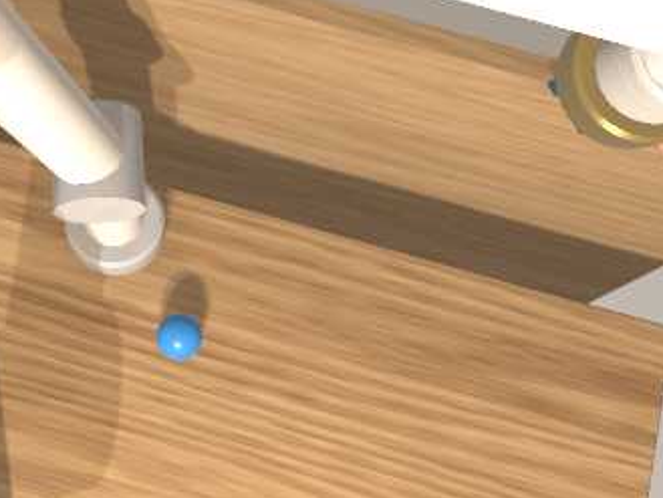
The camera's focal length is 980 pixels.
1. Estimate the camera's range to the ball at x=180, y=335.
82.7 cm
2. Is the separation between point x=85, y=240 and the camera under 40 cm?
No
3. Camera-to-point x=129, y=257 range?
84.2 cm
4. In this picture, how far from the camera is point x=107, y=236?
81.1 cm
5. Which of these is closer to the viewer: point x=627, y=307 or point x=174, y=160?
Point x=174, y=160
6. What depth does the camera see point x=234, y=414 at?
85.7 cm
